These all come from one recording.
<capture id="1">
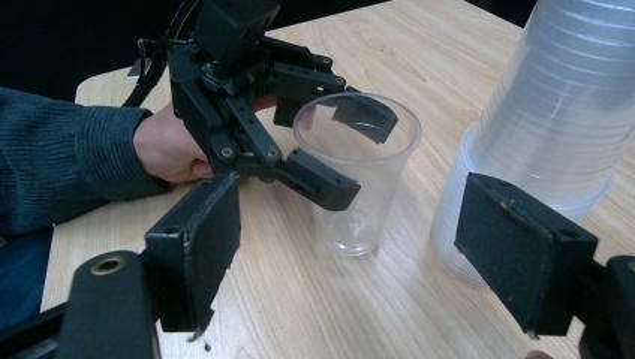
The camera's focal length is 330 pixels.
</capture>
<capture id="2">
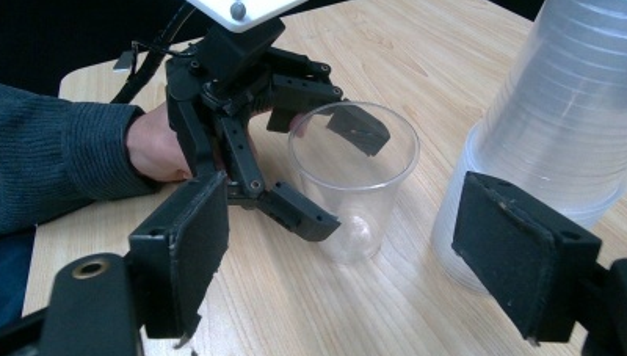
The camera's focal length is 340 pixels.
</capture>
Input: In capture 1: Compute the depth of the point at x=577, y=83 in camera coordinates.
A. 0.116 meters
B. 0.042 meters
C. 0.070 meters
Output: A
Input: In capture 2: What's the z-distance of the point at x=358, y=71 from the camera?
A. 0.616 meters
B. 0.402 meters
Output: B
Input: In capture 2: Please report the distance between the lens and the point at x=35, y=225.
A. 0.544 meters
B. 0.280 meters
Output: B
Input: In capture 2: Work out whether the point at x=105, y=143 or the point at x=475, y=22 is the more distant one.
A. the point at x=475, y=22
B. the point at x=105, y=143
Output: A
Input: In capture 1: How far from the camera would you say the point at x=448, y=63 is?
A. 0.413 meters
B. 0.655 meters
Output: A
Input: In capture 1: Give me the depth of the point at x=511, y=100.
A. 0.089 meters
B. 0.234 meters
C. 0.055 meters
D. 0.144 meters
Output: D
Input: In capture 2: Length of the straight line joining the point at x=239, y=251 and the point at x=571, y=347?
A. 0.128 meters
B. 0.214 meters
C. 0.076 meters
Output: B
